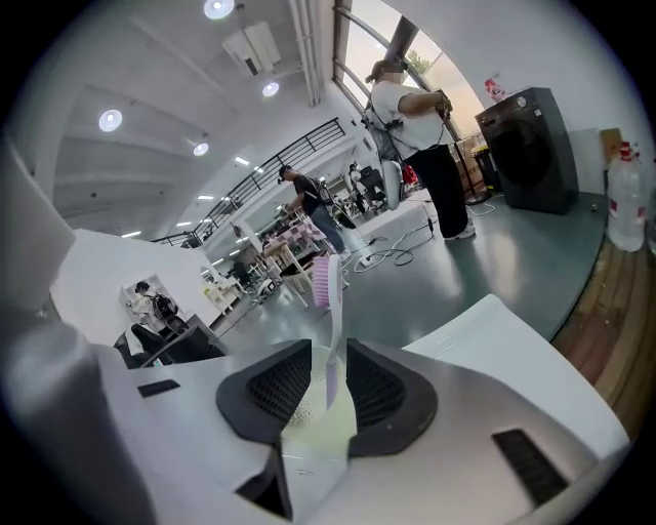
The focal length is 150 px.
What's the distance to the point at (x=381, y=305) from the camera position? I need it in m. Roughly is fine. Answer: 0.9 meters
Is distance camera to the point at (x=401, y=209) smaller than 1 meter? Answer: no
What is the depth value of the point at (x=416, y=198)? I need it in m. Roughly is fine. Answer: 2.8 meters
I'd like to know how much farther the point at (x=215, y=158) is than the point at (x=224, y=295) from where the camera is. I need it in m. Roughly is fine. Answer: 0.6 meters
